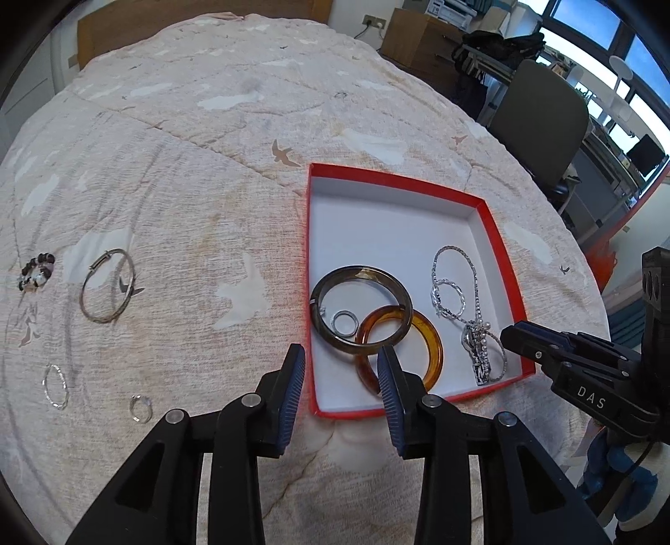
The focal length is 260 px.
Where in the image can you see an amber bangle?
(436, 347)

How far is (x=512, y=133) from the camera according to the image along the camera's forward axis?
764mm

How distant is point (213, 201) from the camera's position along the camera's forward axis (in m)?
0.215

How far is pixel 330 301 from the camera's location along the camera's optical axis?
0.201m

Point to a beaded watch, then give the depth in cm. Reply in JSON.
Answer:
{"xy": [477, 352], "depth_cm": 21.0}

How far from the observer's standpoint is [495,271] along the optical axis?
0.248m

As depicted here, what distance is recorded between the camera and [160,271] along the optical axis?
0.173 metres

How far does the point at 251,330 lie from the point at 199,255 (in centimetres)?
7.8

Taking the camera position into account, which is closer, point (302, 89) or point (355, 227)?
point (355, 227)

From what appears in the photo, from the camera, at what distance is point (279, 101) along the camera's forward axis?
35.0 centimetres

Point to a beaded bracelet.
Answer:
(35, 272)

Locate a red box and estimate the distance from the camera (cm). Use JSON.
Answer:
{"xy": [393, 178], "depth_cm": 23.6}

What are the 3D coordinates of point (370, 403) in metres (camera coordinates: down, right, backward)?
(0.084, 0.021, -0.171)

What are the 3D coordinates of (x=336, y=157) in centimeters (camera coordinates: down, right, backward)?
(-15.2, -0.5, -28.0)

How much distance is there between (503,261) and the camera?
0.772 ft

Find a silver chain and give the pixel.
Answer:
[454,251]

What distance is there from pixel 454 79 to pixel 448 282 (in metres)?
1.755

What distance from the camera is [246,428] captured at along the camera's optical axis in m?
0.063

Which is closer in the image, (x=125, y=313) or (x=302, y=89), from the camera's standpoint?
(x=125, y=313)

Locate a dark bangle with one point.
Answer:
(359, 270)

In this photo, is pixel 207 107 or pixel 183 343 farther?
pixel 207 107

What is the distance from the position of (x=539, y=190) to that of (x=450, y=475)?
58.7 centimetres

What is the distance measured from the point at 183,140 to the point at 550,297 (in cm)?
52.9
